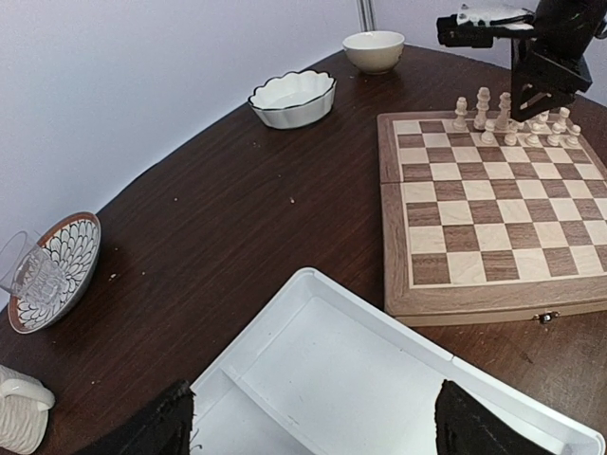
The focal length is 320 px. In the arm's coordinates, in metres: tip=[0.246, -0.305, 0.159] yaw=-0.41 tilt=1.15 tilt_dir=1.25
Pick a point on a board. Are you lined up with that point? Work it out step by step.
Board: at (496, 227)
Spot straight below the gripper: (354, 437)
Gap right in the image: about 0.144 m
Gap up in the image: about 0.154 m
Image right, in the arm's axes = (cos(yaw), sin(yaw)) = (cos(-0.41), sin(-0.41)) = (0.917, -0.399)
Image up, in the arm's axes = (-sin(yaw), cos(yaw)) = (0.399, 0.917)
Move = gap right * image right + gap up * image up = 0.144 * (0.917, -0.399) + 0.154 * (0.399, 0.917) = (0.193, 0.084) m
New position = tip + move = (0.246, -0.305) + (0.193, 0.084) = (0.439, -0.221) m
Length of the move = sqrt(0.193^2 + 0.084^2) = 0.210 m
Lined up (within 0.02 m)? 0.210 >= 0.02, so no
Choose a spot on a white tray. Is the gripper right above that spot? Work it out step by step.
White tray: at (323, 376)
Spot straight below the gripper: (354, 437)
Gap right in the image: about -0.022 m
Gap up in the image: about 0.050 m
Image right, in the arm's axes = (cos(yaw), sin(yaw)) = (cos(-0.41), sin(-0.41)) = (0.917, -0.399)
Image up, in the arm's axes = (-sin(yaw), cos(yaw)) = (0.399, 0.917)
Move = gap right * image right + gap up * image up = -0.022 * (0.917, -0.399) + 0.050 * (0.399, 0.917) = (0.000, 0.055) m
New position = tip + move = (0.246, -0.305) + (0.000, 0.055) = (0.246, -0.250) m
Length of the move = sqrt(0.000^2 + 0.055^2) = 0.055 m
Lined up (within 0.02 m)? 0.055 >= 0.02, so no
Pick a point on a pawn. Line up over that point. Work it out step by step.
Pawn: at (487, 136)
Spot straight below the gripper: (354, 437)
Gap right in the image: about 0.185 m
Gap up in the image: about 0.281 m
Image right, in the arm's axes = (cos(yaw), sin(yaw)) = (cos(-0.41), sin(-0.41)) = (0.917, -0.399)
Image up, in the arm's axes = (-sin(yaw), cos(yaw)) = (0.399, 0.917)
Move = gap right * image right + gap up * image up = 0.185 * (0.917, -0.399) + 0.281 * (0.399, 0.917) = (0.282, 0.184) m
New position = tip + move = (0.246, -0.305) + (0.282, 0.184) = (0.528, -0.121) m
Length of the move = sqrt(0.282^2 + 0.184^2) = 0.337 m
Already lined up (within 0.02 m)? 0.337 >= 0.02, so no
